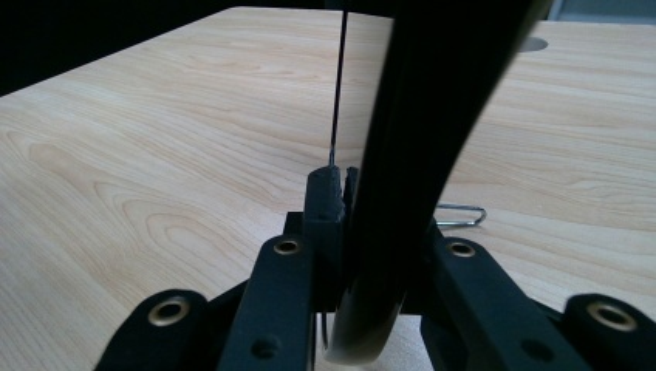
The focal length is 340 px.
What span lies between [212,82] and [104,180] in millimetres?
173

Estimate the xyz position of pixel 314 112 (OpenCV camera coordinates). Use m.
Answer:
(-0.011, -0.066, 0.304)

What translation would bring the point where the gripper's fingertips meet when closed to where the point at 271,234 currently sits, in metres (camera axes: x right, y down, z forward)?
(-0.042, 0.022, 0.085)

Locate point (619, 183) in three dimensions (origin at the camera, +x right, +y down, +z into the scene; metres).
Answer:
(0.171, -0.001, 0.195)

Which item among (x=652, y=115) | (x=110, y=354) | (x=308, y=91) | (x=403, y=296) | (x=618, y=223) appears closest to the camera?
(x=110, y=354)

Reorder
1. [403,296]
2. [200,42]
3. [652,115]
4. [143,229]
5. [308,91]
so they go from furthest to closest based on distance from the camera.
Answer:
1. [200,42]
2. [308,91]
3. [652,115]
4. [143,229]
5. [403,296]

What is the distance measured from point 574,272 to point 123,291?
227mm

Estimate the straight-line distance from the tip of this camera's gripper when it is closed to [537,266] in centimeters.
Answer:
11.0

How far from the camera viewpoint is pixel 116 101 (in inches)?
14.87

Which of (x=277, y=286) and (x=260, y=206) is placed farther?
(x=260, y=206)

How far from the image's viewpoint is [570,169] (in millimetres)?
209

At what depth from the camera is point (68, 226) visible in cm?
22.4

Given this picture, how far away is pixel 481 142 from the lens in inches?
9.46

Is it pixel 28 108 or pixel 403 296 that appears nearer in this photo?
pixel 403 296

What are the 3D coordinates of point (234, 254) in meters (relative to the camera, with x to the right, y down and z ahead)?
(-0.052, 0.039, 0.189)

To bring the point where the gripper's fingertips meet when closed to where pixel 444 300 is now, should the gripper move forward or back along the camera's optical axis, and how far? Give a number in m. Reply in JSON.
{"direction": "back", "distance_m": 0.045}

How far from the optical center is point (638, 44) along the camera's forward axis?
13.00 inches

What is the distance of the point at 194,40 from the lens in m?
0.53

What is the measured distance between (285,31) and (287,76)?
0.570 ft

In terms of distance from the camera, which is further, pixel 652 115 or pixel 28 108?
pixel 28 108

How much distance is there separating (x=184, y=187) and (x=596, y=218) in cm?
25.4

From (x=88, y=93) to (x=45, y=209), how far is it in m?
0.23

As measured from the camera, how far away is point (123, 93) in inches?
15.50

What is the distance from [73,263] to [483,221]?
0.24 metres

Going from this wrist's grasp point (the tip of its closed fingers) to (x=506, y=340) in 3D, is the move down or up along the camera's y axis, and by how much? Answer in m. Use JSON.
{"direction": "down", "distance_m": 0.017}

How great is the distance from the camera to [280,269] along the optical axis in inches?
2.62

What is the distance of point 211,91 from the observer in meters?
0.36
